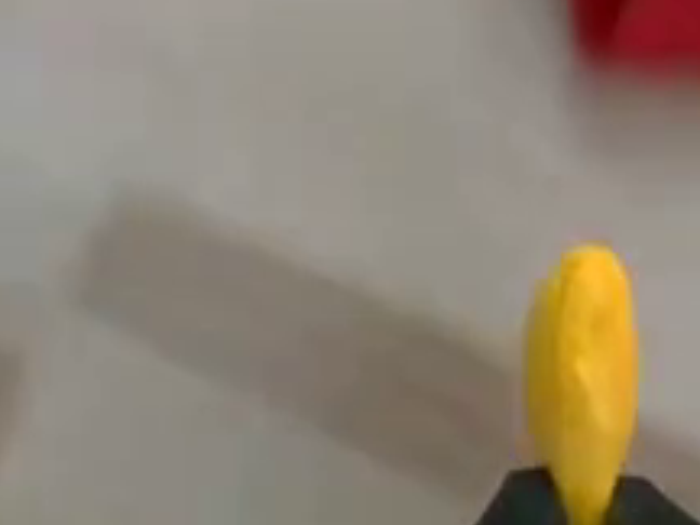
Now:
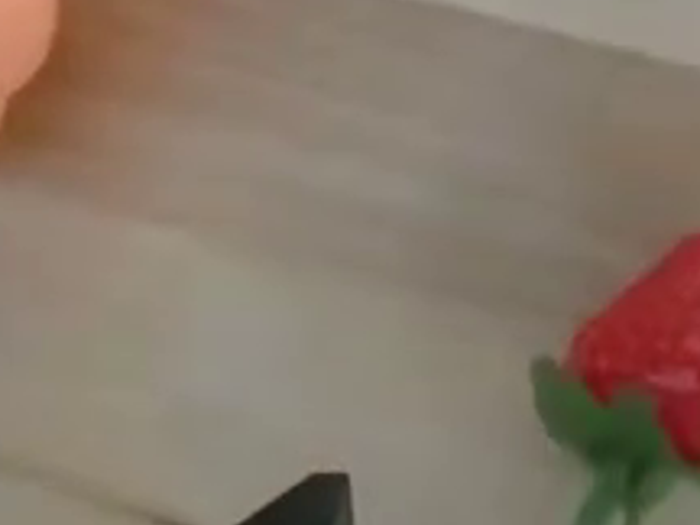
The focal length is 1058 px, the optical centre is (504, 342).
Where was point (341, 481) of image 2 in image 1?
on the gripper
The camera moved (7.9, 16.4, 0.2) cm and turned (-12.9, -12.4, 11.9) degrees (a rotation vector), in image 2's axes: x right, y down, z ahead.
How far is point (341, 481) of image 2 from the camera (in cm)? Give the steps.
In image 1: it moves with the camera, so can't triangulate
Depth by eye ≈ 10.1 cm
